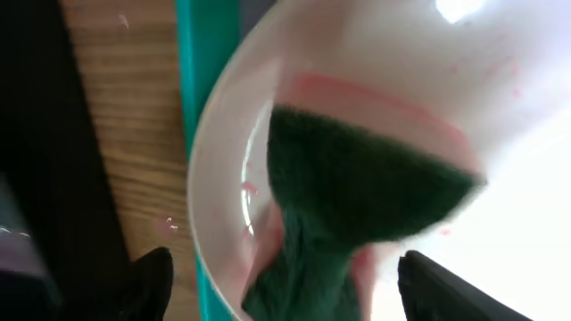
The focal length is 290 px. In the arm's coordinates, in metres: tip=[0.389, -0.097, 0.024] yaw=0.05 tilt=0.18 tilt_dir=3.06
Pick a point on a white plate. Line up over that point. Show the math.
White plate: pixel (535, 224)
Where the gripper would land: (297, 213)
Gap right in the picture ≈ 0.086 m
Gap up in the picture ≈ 0.009 m, after correcting for the viewing angle (in raw pixels, the point is below the landing spot)
Picture right, in the arm's axes = (cos(yaw), sin(yaw)) = (cos(0.05), sin(0.05)) = (0.999, 0.050)
Picture up, in the arm's axes = (-sin(yaw), cos(yaw)) = (-0.050, 0.999)
Move = gap right × picture right + gap up × picture up = 0.086 × (0.999, 0.050) + 0.009 × (-0.050, 0.999) = (0.085, 0.013) m
Goal = tip + move = (0.389, -0.097) + (0.085, 0.013) = (0.474, -0.084) m
Length of the move = √(0.085² + 0.013²) = 0.086 m
Lined up before the move (within 0.02 m)? 0.086 ≥ 0.02, so no
